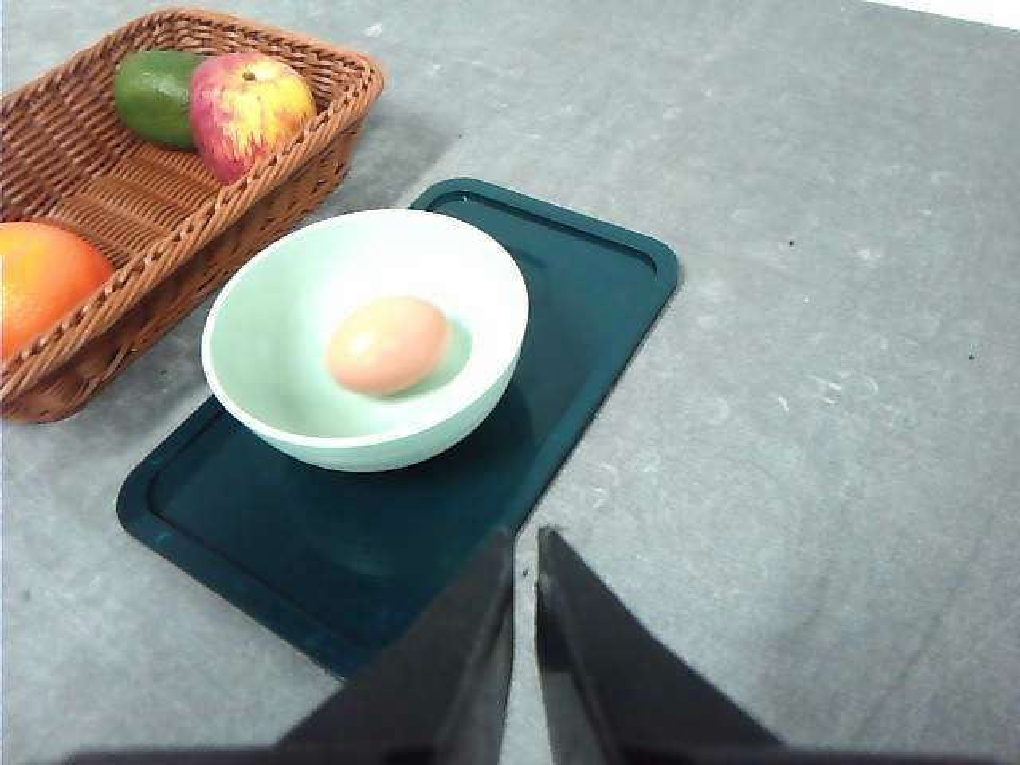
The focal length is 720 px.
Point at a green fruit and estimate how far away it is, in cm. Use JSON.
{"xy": [156, 91], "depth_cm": 42.8}
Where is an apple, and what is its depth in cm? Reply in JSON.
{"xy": [251, 109], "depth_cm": 39.7}
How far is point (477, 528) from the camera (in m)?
0.302
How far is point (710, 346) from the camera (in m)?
0.360
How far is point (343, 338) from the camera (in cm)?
33.9
